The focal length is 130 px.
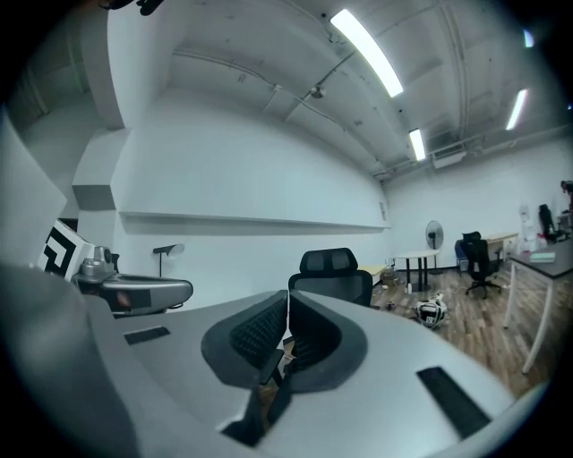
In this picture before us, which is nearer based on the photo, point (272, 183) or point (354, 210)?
point (272, 183)

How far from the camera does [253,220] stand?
1.340 meters

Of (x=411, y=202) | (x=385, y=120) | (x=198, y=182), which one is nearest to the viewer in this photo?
(x=198, y=182)

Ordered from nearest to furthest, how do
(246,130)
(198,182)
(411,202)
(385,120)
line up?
(198,182), (246,130), (385,120), (411,202)

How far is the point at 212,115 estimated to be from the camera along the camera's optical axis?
1137 mm

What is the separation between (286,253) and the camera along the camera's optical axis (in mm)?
1524

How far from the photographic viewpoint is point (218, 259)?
111.5cm

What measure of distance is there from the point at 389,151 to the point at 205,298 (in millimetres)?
4343

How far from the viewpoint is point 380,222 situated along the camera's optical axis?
3.057m

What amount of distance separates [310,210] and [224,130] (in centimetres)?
137.4

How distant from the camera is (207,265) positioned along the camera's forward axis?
105.1 centimetres

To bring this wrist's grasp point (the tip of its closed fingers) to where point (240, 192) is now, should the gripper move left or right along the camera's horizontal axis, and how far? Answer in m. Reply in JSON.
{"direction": "left", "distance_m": 0.446}

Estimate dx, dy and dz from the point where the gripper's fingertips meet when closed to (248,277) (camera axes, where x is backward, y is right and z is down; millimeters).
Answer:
(-1126, -380, 442)

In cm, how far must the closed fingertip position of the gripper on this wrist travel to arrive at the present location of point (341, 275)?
78.3

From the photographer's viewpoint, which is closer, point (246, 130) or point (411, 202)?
point (246, 130)

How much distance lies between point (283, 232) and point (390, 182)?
4157mm

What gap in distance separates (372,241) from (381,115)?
258.0 centimetres

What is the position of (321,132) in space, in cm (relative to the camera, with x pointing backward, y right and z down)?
(-209.6, 59.4, -167.4)

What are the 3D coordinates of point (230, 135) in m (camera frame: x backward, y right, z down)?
(-1.237, -0.627, -0.987)

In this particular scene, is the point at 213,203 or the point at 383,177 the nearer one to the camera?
the point at 213,203

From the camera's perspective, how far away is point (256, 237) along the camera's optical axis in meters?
1.360

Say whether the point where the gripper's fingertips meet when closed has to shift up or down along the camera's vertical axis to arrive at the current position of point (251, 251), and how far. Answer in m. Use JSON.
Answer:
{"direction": "down", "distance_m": 0.198}

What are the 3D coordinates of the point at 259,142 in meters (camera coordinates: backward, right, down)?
(-1.435, -0.347, -0.995)

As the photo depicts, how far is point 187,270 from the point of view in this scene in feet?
3.116

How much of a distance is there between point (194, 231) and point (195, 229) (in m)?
0.018

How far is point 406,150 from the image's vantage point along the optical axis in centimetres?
246.0

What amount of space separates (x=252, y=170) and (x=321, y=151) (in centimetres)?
143.0
